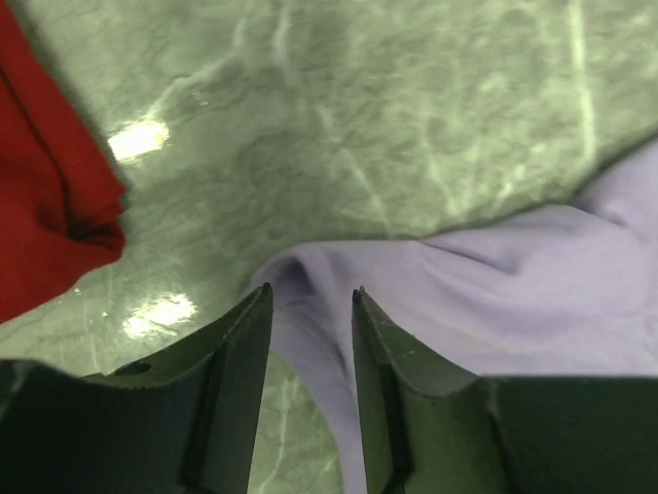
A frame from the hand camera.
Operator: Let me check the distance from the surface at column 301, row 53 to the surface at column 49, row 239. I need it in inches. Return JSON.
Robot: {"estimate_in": 4.4}
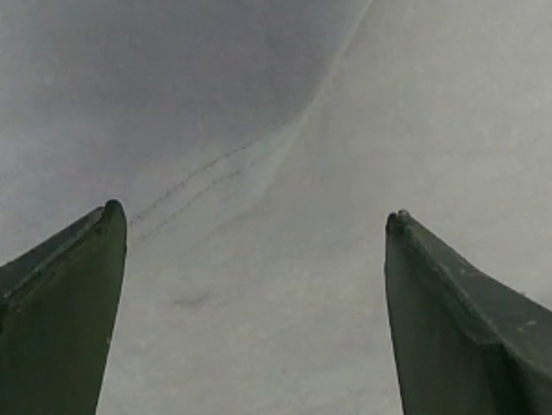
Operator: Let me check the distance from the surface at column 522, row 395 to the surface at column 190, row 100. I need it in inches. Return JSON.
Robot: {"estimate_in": 5.8}
